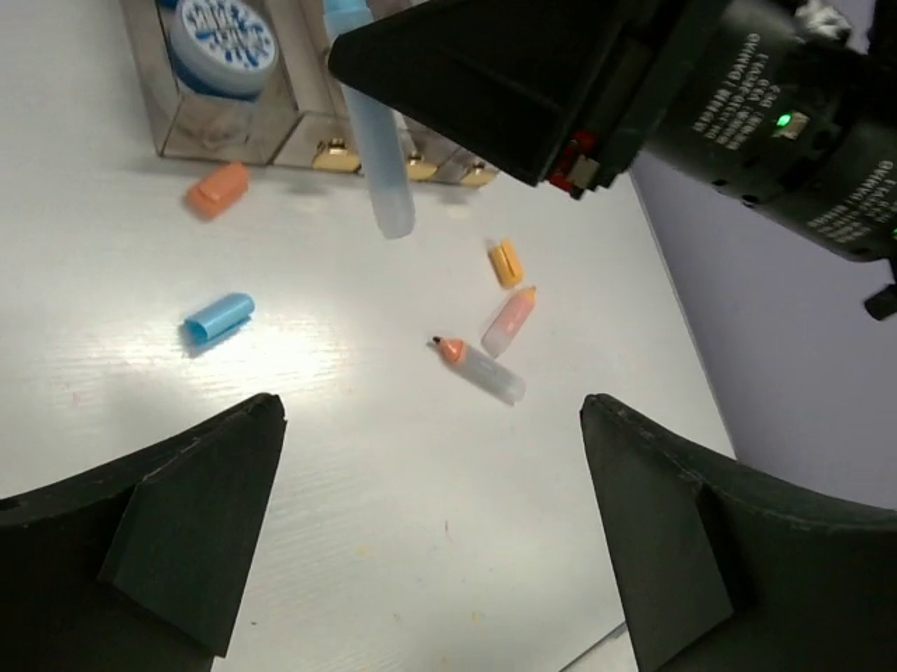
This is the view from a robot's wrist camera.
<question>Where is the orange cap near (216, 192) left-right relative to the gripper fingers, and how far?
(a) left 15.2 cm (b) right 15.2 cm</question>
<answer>(a)</answer>
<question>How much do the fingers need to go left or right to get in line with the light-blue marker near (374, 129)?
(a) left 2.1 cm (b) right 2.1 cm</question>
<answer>(a)</answer>
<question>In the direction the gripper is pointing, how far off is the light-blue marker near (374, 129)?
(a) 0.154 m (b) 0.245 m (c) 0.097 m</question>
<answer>(c)</answer>
